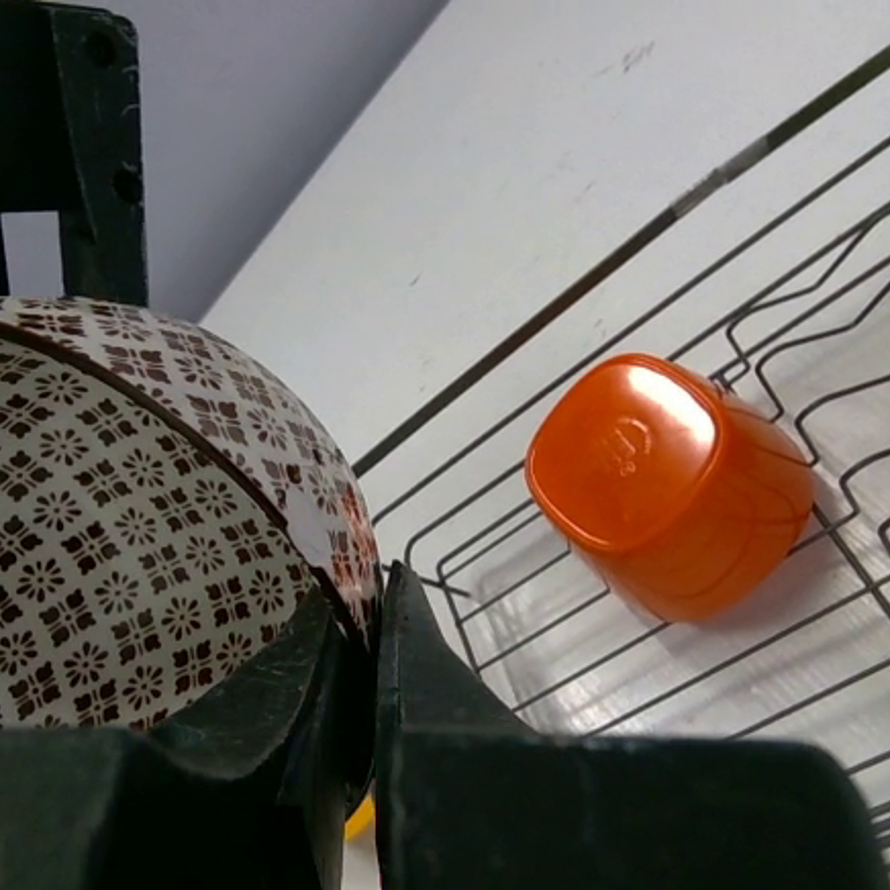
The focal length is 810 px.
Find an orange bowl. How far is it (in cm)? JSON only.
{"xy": [672, 484], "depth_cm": 32.2}
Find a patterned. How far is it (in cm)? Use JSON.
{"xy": [13, 550], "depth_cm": 17.3}
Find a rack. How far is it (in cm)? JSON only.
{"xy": [884, 648], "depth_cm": 34.4}
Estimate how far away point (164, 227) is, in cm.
79.7
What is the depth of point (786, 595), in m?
0.375
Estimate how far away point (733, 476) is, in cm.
31.9
